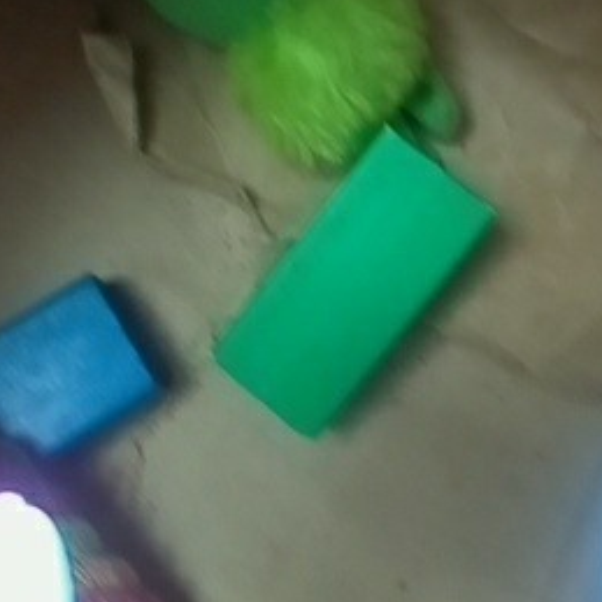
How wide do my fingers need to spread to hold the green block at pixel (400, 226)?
Something like 3.0 cm.
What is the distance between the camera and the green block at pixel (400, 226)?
Estimated at 16.6 cm.
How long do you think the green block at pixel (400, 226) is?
Around 6.4 cm long.
